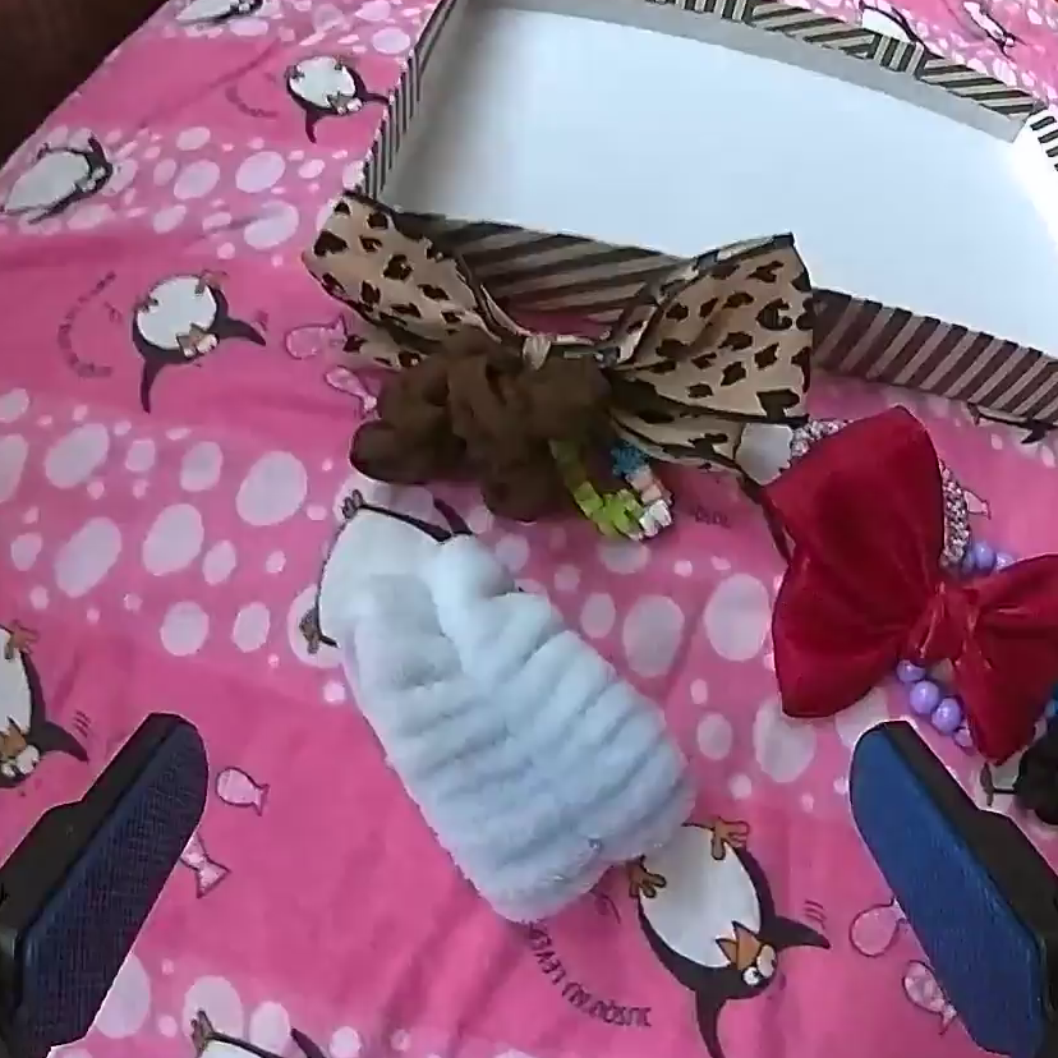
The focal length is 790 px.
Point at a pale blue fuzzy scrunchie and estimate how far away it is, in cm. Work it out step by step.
Position in the image: (525, 744)
Endpoints: (386, 758), (575, 632)
Size in the image = √((575 - 386)² + (758 - 632)²) = 227 px
Actual size ≈ 4.6 cm
Distance from the camera = focal length · actual size / size in the image = 790 · 4.6 / 227 = 16.0 cm
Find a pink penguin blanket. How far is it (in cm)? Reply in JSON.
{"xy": [53, 473], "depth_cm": 20.2}
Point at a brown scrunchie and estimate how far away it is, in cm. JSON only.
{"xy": [487, 435], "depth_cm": 18.4}
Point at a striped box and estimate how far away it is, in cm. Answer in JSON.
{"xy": [985, 358], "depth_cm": 23.0}
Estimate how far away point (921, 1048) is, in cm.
15.2
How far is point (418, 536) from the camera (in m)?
0.208
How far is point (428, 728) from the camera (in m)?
0.149
